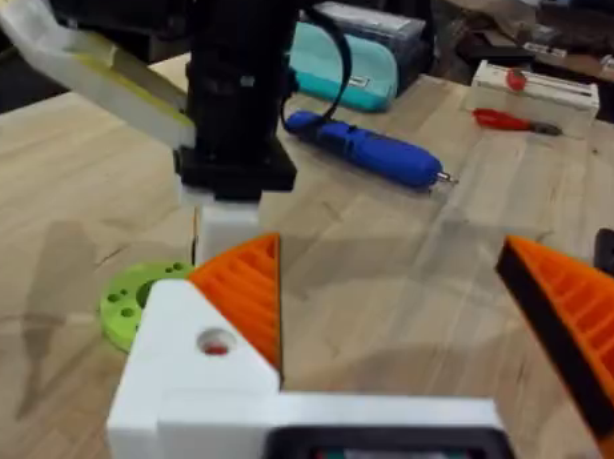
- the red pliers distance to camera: 0.746 metres
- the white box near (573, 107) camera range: 0.734 metres
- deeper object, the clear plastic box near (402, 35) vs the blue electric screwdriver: The clear plastic box
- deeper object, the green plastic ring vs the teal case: The teal case
